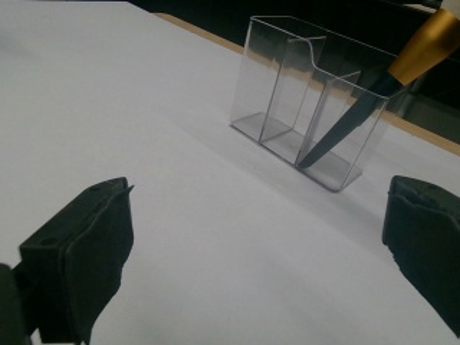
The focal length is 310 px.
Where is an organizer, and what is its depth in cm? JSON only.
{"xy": [308, 68], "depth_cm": 23.2}
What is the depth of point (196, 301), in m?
0.162
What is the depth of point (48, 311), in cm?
6.1
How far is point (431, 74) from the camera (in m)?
1.463
